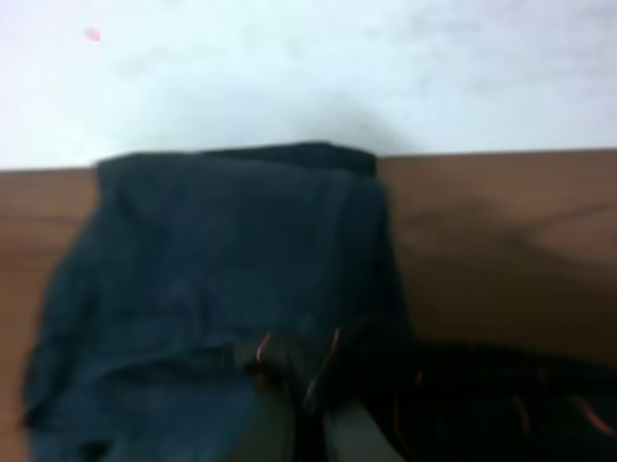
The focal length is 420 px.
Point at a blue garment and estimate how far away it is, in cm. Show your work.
Pixel: (230, 250)
Edge pixels: (42, 315), (400, 294)
Apparent size = √((400 - 42)² + (315 - 294)²) = 359 px
Actual size ≈ 27.1 cm
Depth = focal length × actual size / apparent size = 420 × 27.1 / 359 = 31.7 cm
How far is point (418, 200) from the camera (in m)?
0.407
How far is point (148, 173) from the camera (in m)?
0.367
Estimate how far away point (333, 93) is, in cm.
38.4
